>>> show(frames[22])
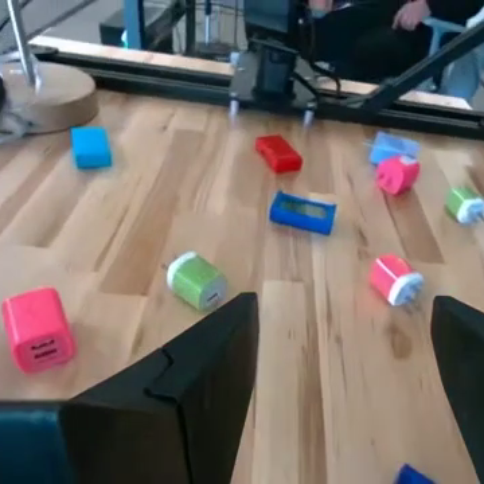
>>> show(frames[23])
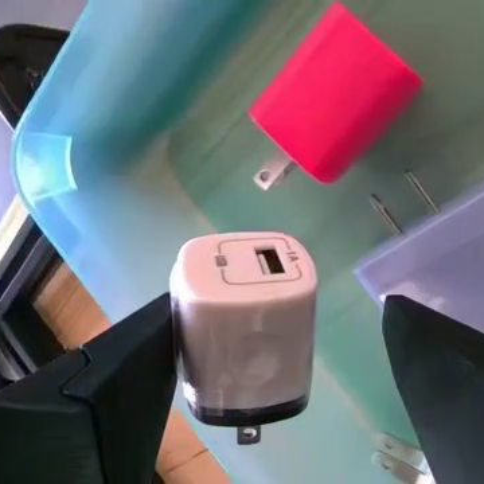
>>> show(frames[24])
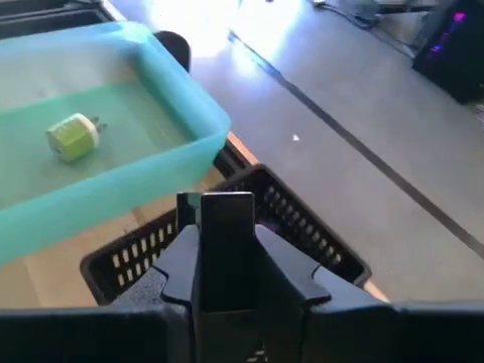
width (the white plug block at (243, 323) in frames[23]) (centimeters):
3
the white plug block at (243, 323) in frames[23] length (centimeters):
4
